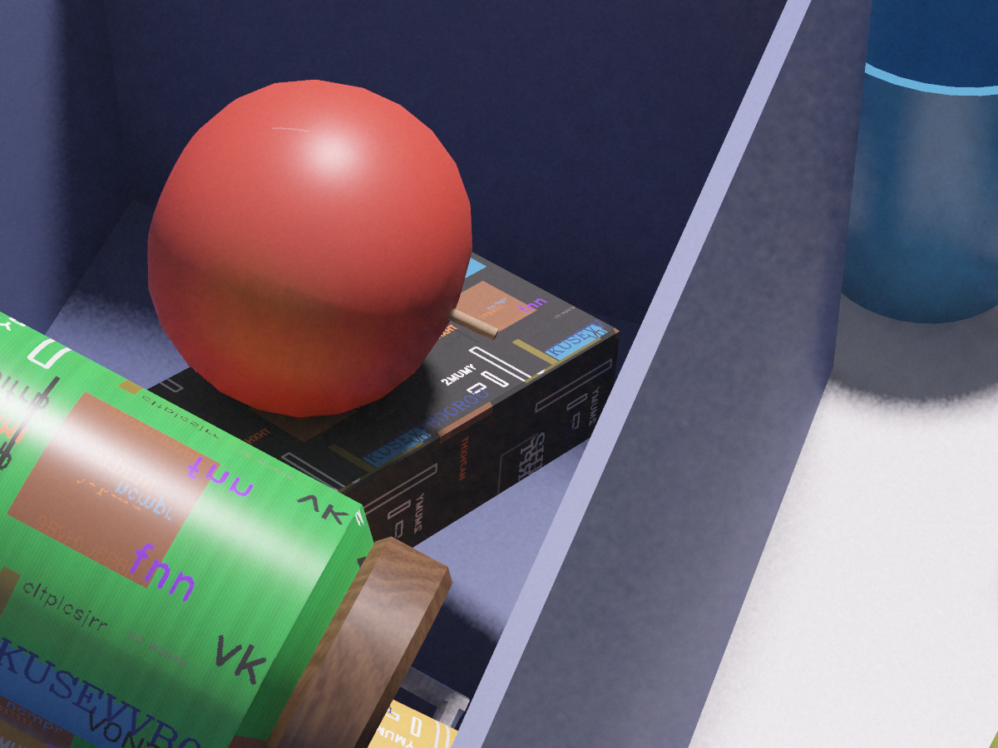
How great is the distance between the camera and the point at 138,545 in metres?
0.464

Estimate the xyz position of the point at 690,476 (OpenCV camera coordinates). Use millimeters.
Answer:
(38, 20, 572)

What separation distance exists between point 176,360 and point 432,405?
16.1 cm

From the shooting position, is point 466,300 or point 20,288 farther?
point 20,288

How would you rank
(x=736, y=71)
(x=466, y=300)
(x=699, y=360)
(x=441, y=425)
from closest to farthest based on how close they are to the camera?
(x=699, y=360), (x=441, y=425), (x=466, y=300), (x=736, y=71)

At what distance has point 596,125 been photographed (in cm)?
70.2

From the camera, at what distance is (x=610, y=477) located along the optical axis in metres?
0.494

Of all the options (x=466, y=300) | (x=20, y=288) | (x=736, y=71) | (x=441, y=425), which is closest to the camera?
(x=441, y=425)

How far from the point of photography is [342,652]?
46.6cm

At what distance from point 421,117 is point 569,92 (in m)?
0.043

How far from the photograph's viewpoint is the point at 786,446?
0.691 meters

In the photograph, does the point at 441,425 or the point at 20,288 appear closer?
the point at 441,425

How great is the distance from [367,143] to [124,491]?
0.370 ft

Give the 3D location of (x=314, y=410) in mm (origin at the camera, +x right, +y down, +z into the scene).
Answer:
(-37, 7, 570)

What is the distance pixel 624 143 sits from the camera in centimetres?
70.3

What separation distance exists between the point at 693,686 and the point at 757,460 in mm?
53

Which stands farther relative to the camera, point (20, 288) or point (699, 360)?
point (20, 288)

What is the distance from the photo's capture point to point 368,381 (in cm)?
56.2

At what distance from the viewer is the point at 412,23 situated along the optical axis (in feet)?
2.295

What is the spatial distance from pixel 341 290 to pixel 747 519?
15.0cm

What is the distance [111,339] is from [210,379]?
0.594 ft

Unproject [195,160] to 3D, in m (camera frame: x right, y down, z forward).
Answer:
(-0.059, -0.041, 0.558)

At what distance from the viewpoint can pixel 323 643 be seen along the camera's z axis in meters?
0.468
